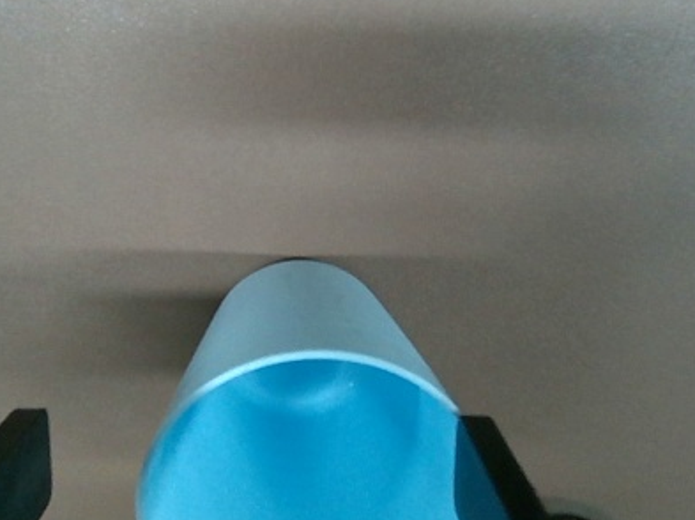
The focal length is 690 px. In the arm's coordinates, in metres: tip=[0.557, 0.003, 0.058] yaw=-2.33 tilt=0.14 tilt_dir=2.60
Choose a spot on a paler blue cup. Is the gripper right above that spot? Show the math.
Paler blue cup: pixel (296, 490)
Going straight down, the gripper lands at: (258, 339)
Error right in the picture ≈ 0.010 m
Error up in the picture ≈ -0.031 m
Picture right, in the arm's axes = (cos(yaw), sin(yaw)) = (cos(-2.33), sin(-2.33)) = (-0.688, -0.725)
Picture up, in the arm's axes = (-sin(yaw), cos(yaw)) = (0.725, -0.688)
Move = error right * picture right + error up * picture up = 0.010 * (-0.688, -0.725) + (-0.031) * (0.725, -0.688) = (-0.029, 0.014) m
Goal = tip + move = (0.557, 0.003) + (-0.029, 0.014) = (0.528, 0.017) m
Distance to move = sqrt((-0.029)^2 + 0.014^2) = 0.032 m
Lined up (within 0.02 m)? 0.032 >= 0.02, so no
